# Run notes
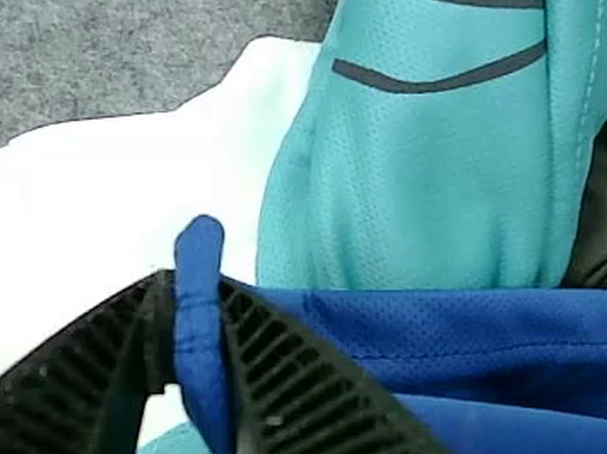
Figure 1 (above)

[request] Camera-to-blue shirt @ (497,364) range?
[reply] About 16.0cm
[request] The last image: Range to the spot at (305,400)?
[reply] About 10.0cm
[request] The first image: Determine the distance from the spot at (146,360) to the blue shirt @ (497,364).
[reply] About 7.5cm
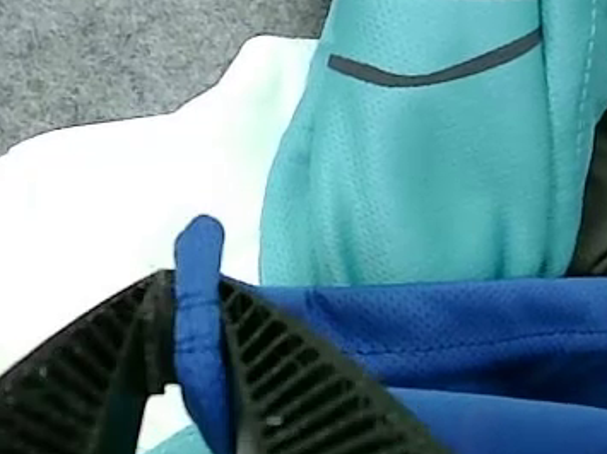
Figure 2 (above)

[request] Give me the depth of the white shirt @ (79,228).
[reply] About 18.5cm
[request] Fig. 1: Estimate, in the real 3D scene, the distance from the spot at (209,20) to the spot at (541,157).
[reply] About 10.3cm
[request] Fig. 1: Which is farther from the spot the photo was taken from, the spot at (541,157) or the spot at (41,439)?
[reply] The spot at (541,157)
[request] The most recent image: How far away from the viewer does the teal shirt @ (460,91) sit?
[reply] About 15.6cm
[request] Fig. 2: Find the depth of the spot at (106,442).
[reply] About 9.8cm
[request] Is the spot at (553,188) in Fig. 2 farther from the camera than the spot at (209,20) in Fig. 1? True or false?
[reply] False
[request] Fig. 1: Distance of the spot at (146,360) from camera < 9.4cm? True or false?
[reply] False
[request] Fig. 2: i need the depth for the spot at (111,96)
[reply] About 21.7cm
